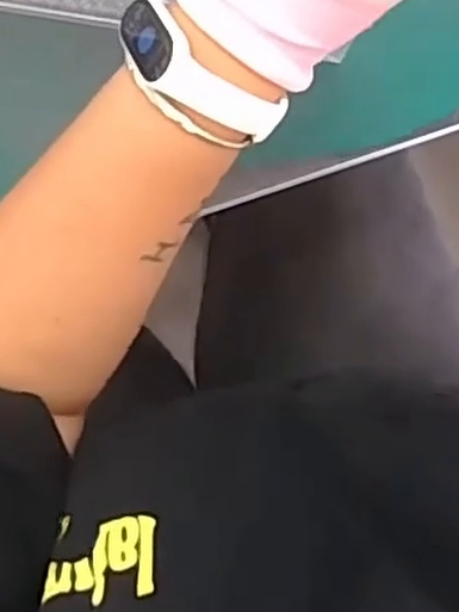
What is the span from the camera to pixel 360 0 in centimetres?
28.0

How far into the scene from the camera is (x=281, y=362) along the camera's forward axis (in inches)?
24.69

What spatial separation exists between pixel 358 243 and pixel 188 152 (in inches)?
13.16

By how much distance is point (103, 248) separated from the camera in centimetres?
32.4

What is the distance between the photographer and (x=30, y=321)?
33.1cm

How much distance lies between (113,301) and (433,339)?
13.70 inches

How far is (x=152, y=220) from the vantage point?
32.5 cm

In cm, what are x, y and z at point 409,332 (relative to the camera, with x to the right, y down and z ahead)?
(13.7, 1.6, 61.7)

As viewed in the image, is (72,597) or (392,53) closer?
(72,597)

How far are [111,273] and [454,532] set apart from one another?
0.16 m

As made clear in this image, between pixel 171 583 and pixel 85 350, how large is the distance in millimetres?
116

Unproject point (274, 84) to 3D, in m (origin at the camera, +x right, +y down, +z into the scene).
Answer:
(0.018, -0.089, 0.301)

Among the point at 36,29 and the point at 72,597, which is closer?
the point at 72,597

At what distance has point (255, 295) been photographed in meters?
0.65

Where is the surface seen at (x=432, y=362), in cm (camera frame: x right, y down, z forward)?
(15.3, 3.8, 61.3)

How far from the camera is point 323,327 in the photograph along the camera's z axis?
0.62 metres

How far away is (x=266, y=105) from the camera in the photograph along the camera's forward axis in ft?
1.01

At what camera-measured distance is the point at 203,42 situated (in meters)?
0.29

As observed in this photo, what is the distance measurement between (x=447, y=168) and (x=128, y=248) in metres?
1.05

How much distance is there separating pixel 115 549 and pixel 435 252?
43.4 centimetres
